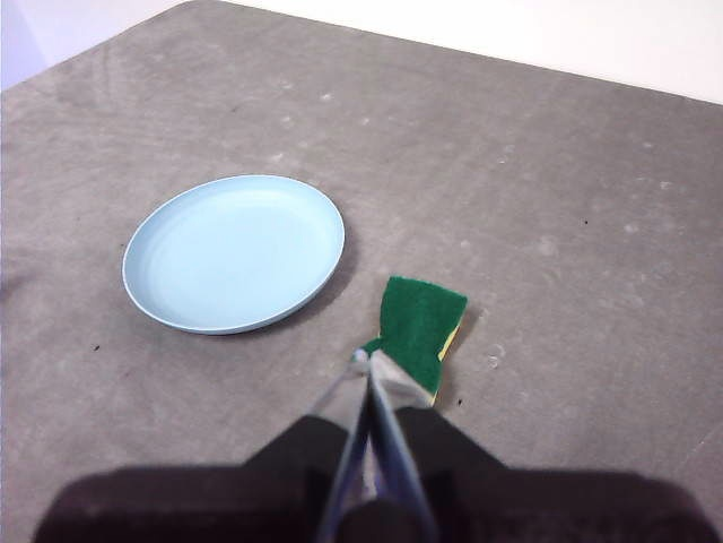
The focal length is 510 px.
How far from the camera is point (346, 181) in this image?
565mm

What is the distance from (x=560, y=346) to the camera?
1.339 feet

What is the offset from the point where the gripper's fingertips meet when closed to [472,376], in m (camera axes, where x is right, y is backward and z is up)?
(0.079, -0.261, -0.056)

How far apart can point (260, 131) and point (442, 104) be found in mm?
236

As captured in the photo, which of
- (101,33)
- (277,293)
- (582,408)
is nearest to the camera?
(582,408)

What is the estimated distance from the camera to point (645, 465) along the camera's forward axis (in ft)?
1.126

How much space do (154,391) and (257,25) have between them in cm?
68.2

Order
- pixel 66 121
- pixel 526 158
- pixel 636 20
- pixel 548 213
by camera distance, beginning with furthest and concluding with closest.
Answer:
1. pixel 66 121
2. pixel 636 20
3. pixel 526 158
4. pixel 548 213

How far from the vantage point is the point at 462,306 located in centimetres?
40.3

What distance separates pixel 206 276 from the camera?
47.0 centimetres

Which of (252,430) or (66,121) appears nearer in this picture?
(252,430)

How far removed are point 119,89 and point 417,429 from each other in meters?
0.783

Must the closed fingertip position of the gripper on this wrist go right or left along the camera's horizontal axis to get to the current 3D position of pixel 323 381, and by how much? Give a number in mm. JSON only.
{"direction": "left", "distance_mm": 36}

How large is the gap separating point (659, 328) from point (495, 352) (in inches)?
5.33

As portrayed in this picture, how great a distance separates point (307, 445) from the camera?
0.086 meters

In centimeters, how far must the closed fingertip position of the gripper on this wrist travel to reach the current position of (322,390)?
26.9

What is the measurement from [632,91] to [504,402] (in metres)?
0.497

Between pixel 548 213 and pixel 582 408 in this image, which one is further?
pixel 548 213

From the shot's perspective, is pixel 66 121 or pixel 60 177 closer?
pixel 60 177

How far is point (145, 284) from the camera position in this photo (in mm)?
457

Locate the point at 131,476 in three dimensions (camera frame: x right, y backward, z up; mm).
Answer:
(-26, -56, -23)

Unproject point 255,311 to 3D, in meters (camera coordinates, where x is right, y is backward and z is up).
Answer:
(-0.098, -0.435, -0.036)

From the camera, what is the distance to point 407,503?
85mm

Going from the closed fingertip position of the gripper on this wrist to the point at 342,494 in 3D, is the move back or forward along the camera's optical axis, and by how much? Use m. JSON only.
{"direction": "back", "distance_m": 0.045}

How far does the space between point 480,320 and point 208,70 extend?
0.573 metres

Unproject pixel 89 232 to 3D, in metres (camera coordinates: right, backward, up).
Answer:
(-0.288, -0.526, 0.039)

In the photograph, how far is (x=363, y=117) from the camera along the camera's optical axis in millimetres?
650
